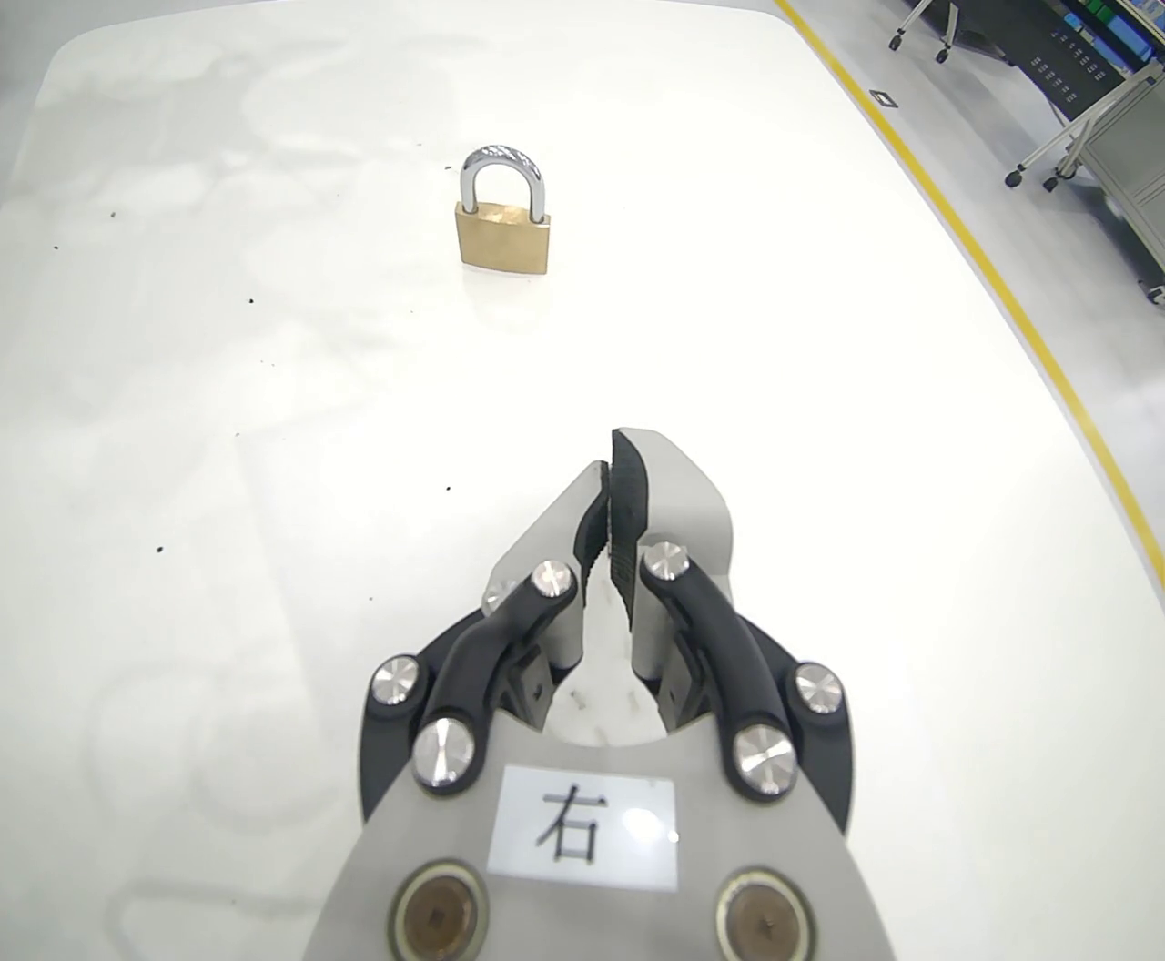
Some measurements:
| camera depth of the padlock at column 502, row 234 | 20.6 centimeters |
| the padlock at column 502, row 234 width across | 4.2 centimeters |
